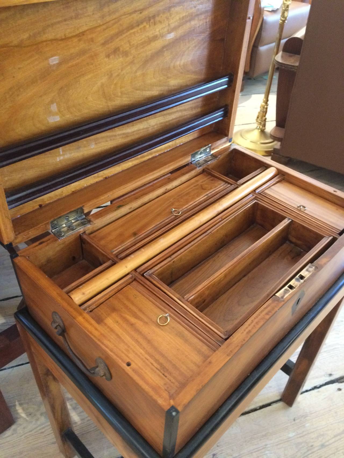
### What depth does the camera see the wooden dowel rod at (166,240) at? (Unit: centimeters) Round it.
~113 cm

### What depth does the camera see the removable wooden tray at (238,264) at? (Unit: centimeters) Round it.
~113 cm

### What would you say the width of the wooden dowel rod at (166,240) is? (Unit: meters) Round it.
~0.02 m

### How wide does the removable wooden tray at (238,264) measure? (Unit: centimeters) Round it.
~18 cm

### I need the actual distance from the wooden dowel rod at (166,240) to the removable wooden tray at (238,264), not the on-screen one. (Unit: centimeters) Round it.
~13 cm

